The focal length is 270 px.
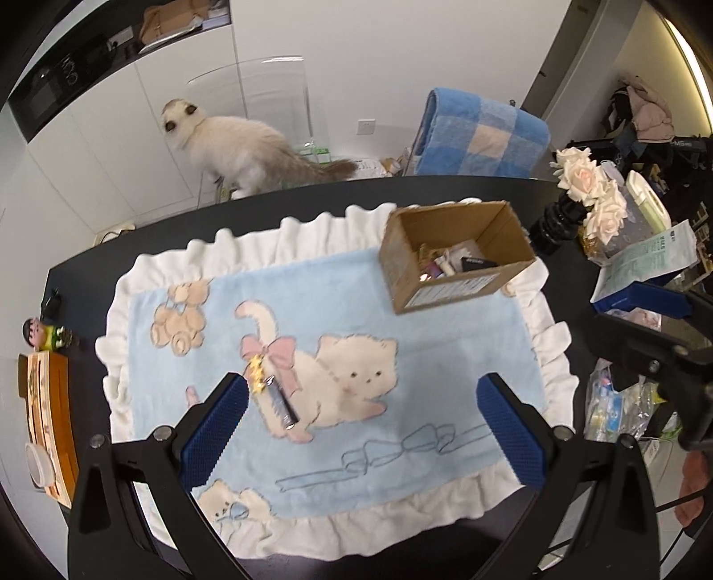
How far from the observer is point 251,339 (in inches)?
13.88

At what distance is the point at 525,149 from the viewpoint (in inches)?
23.79

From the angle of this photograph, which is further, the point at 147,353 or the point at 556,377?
the point at 556,377

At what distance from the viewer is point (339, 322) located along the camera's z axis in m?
0.374

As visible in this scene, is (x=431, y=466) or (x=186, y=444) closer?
(x=186, y=444)

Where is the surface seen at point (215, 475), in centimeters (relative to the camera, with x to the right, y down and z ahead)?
(-19.9, 24.3, 27.0)

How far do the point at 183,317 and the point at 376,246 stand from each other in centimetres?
32.0

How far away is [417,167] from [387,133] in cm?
60.7

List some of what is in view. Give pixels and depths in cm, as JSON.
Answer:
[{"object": "cat", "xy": [240, 152], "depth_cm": 59.2}, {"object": "cardboard box", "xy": [459, 286], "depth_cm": 31.9}, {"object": "blue cat-print blanket", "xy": [379, 451], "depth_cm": 31.3}, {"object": "yellow star charm", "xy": [258, 377], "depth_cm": 32.9}]

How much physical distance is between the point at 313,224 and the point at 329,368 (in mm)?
228

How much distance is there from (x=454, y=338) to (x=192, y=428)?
1.197ft

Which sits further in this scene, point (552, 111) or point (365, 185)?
point (552, 111)

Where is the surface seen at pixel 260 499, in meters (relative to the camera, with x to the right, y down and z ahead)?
(-0.135, 0.269, 0.267)

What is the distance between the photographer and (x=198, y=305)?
35.6 cm

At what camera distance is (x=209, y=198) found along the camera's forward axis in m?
0.764

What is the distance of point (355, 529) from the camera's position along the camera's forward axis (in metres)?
0.262

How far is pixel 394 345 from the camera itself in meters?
0.369

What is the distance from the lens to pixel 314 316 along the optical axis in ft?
1.228
